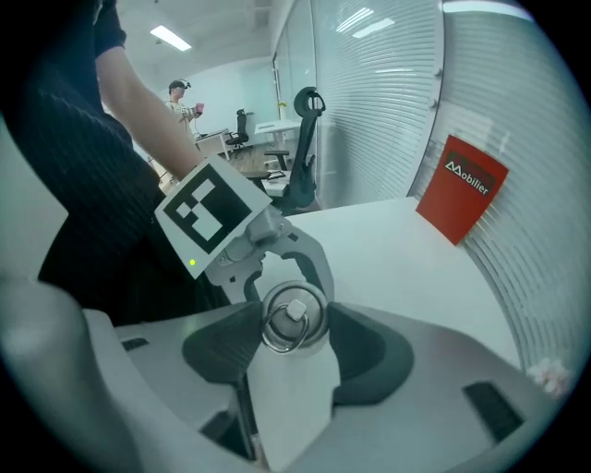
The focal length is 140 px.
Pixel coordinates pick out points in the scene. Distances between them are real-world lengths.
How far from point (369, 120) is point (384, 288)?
0.739 meters

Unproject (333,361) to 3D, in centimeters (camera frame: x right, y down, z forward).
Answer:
(6.0, 20.1, 17.0)

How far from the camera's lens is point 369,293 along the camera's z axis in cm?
24.6

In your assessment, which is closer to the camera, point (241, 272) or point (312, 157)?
point (241, 272)

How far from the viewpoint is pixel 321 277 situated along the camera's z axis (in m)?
0.147

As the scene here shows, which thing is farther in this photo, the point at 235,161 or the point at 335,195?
the point at 235,161

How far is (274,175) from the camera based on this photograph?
40.78 inches

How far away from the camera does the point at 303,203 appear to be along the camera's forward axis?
1.016 m

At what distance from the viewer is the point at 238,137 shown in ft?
9.852

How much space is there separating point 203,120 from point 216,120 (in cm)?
36.7

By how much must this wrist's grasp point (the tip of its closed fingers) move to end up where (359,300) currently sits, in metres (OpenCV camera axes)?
(0.129, 0.074, 0.133)

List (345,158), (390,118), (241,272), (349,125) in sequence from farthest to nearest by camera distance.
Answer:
(345,158) > (349,125) > (390,118) > (241,272)

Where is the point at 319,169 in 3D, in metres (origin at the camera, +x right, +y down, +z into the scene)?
(0.241, -0.681, 1.373)

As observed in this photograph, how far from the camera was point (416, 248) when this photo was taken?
0.291m

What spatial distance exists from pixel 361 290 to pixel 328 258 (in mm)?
98

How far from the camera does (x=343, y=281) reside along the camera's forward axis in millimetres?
267

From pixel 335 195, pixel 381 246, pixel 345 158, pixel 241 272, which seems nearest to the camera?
pixel 241 272

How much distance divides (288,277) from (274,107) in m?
3.921

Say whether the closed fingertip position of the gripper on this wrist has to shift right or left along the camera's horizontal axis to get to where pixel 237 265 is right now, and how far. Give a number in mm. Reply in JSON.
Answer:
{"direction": "left", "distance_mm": 47}

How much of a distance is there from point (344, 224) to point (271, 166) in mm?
2452

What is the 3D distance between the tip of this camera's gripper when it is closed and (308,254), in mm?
51

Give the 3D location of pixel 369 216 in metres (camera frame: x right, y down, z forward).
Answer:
(0.213, -0.051, 0.374)

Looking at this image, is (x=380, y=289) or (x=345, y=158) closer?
(x=380, y=289)

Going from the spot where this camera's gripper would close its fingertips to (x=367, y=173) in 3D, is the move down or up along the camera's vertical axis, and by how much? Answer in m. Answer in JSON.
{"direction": "up", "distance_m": 0.393}

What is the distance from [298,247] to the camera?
13.8 centimetres

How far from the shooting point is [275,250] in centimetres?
13.3

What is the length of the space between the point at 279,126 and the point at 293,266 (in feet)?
6.108
